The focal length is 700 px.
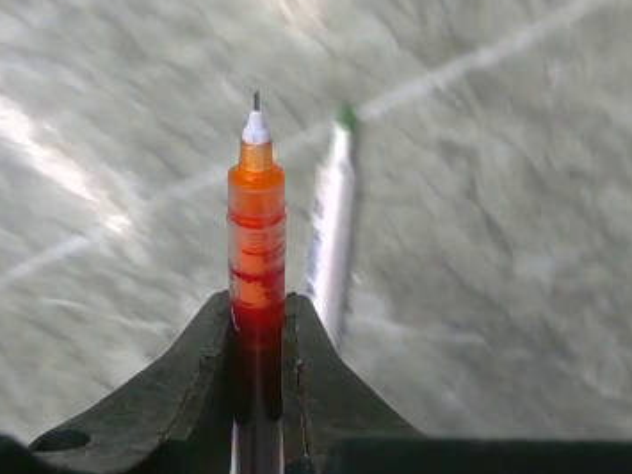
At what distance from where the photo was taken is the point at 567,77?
22.2 cm

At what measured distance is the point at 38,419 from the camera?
0.24 m

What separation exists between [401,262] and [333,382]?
0.14 metres

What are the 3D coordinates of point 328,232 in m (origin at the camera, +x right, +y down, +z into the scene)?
(0.004, -0.001, 0.222)

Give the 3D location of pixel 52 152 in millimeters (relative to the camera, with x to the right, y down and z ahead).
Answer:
(-90, -29, 234)

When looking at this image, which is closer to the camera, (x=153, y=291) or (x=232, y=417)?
(x=232, y=417)

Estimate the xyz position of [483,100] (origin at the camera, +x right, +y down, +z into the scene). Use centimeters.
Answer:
(5.3, -4.3, 22.4)

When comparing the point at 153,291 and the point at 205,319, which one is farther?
the point at 153,291

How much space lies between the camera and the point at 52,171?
0.23 metres

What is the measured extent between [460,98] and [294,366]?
0.14m

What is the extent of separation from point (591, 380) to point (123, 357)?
0.16 m

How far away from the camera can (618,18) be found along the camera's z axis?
21.9 centimetres

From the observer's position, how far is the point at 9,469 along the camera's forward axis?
1.33 inches

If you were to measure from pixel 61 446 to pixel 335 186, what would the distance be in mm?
159

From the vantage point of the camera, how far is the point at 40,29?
230 mm

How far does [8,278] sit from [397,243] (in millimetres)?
135

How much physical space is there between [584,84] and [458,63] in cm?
4.0

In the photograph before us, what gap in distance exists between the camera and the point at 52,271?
0.782ft

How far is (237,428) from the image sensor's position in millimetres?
124

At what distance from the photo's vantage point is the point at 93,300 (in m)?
0.24

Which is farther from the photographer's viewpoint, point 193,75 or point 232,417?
point 193,75
